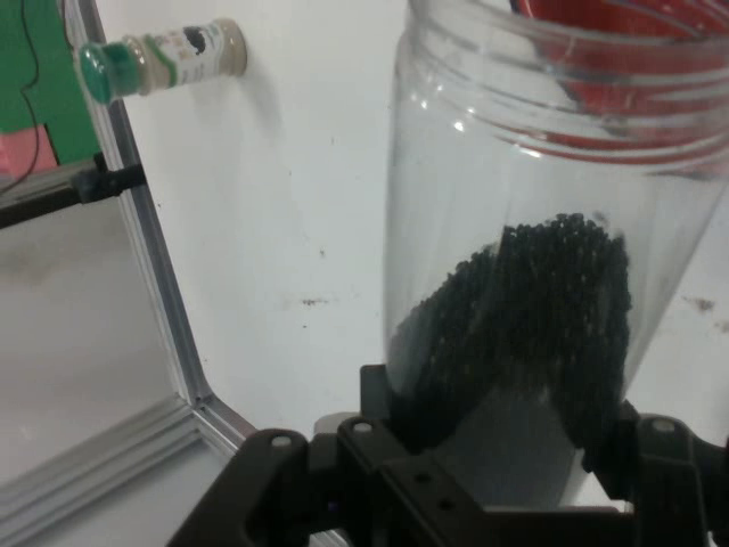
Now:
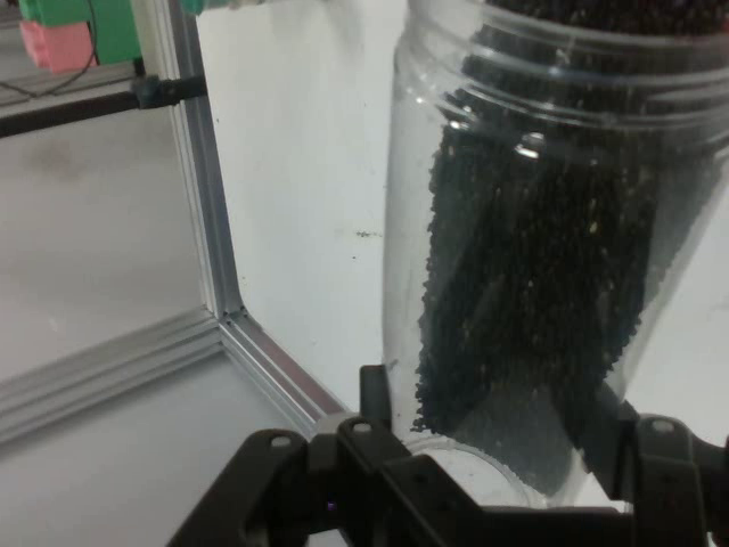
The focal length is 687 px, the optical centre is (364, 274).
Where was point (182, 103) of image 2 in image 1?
[129, 193]
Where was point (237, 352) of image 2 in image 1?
[215, 438]
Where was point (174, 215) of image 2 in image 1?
[143, 304]
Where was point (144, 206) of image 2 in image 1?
[111, 299]
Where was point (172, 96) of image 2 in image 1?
[114, 187]
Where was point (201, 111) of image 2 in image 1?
[147, 199]
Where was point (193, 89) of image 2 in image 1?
[134, 178]
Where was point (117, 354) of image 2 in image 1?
[89, 456]
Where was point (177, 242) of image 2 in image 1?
[146, 330]
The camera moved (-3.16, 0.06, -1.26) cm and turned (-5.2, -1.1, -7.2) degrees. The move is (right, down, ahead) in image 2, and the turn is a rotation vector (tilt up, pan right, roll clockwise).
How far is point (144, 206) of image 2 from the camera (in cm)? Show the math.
In image 1: (111, 299)
Lens distortion: small
Corrected for the turn = (111, 299) rotated by (5.2, 1.1, 7.2) degrees = (128, 206)
Parallax in x = 128 - 144 = -16 px
Pixels from centre = 128 - 364 = -236 px
Depth = (focal length · move right - pixels from centre · move ahead) / parallax = (687 · (-3.16) - (-236) · (-1.26)) / (-16) = (-2170.92 - 297.36) / (-16) = -2468.28 / (-16) = 154.3 cm
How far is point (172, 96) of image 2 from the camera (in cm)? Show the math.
In image 1: (114, 187)
Lens distortion: small
Corrected for the turn = (114, 187) rotated by (5.2, 1.1, 7.2) degrees = (141, 93)
Parallax in x = 141 - 172 = -31 px
Pixels from centre = 141 - 364 = -223 px
Depth = (focal length · move right - pixels from centre · move ahead) / parallax = (687 · (-3.16) - (-223) · (-1.26)) / (-31) = (-2170.92 - 280.98) / (-31) = -2451.9 / (-31) = 79.1 cm
